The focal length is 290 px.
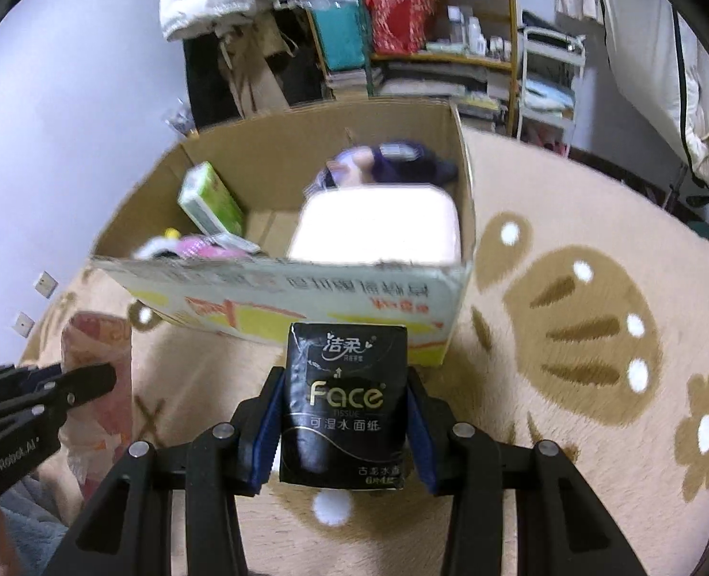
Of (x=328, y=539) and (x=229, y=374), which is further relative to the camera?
(x=229, y=374)

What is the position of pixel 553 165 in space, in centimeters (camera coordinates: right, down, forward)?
(26.2, -16.2, 29.8)

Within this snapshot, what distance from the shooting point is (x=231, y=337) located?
222 millimetres

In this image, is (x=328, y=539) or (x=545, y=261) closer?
(x=328, y=539)

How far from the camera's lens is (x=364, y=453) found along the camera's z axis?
0.092m

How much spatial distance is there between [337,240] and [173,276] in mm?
91

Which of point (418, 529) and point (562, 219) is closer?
point (418, 529)

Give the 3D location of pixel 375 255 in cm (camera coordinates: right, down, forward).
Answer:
(0.8, -1.3, 11.9)

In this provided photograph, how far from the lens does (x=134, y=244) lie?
190 millimetres

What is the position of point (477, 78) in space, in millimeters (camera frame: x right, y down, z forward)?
(428, -721, 760)

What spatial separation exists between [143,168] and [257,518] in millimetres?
1322

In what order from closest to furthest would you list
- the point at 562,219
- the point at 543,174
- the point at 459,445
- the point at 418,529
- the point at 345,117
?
the point at 459,445 → the point at 418,529 → the point at 345,117 → the point at 562,219 → the point at 543,174

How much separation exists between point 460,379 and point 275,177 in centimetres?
22.4

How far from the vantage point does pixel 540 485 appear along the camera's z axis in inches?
1.98

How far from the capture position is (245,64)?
2.664 ft

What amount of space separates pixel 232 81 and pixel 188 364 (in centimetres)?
110.8

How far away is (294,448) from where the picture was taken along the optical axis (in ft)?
0.307

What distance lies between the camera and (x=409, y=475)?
15.0 cm

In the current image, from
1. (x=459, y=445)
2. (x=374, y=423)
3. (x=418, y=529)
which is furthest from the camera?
(x=418, y=529)

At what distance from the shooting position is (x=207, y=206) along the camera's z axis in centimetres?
21.8

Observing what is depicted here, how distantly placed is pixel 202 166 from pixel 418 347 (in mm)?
240

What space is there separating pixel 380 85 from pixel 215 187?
3.101 feet

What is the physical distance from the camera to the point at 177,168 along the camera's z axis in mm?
224
